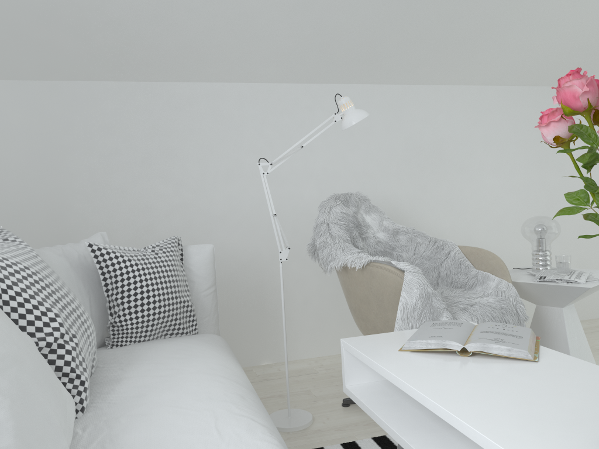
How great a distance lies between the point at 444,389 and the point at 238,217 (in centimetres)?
201

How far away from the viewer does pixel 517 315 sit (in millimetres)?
2175

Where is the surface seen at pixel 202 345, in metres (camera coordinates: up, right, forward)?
(-0.42, -0.34, 1.82)

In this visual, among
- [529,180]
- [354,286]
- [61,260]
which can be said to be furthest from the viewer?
[529,180]

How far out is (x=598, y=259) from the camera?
366cm

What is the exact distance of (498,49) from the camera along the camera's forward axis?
3099 mm

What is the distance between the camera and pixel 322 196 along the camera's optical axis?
3086 mm

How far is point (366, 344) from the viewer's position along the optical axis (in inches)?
57.9

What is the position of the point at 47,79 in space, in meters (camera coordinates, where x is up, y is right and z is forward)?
(0.74, -1.29, 2.66)

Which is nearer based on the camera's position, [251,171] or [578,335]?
[578,335]

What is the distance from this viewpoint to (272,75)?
293 centimetres

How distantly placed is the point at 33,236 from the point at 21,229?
0.07m

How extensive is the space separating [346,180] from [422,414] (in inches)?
77.3

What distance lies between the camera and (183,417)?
1.19 meters

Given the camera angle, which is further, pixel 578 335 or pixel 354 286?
pixel 578 335

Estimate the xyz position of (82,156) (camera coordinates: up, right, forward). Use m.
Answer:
(0.35, -1.14, 2.72)

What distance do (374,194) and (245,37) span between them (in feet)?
3.91

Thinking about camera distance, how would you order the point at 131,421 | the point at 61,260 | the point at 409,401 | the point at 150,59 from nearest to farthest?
the point at 131,421
the point at 409,401
the point at 61,260
the point at 150,59

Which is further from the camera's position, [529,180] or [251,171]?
[529,180]

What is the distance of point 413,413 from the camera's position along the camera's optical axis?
1314 mm

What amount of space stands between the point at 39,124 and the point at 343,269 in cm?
174

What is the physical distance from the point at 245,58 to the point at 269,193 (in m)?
1.01

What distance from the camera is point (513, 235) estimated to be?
3.46 metres
